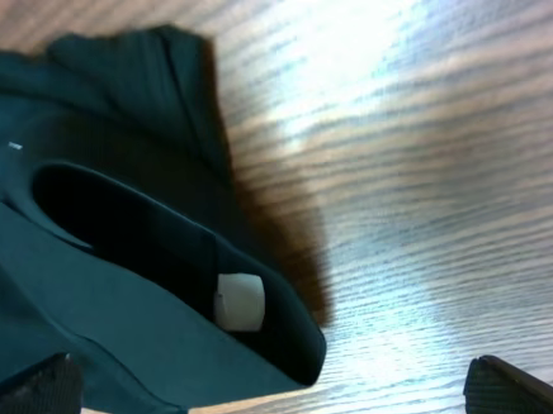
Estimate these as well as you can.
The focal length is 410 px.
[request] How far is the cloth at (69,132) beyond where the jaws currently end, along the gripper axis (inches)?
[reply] 4.4 in along the approach axis.
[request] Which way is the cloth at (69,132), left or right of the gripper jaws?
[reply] Hmm, left.
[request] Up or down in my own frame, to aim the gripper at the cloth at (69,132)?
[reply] The gripper should go up.
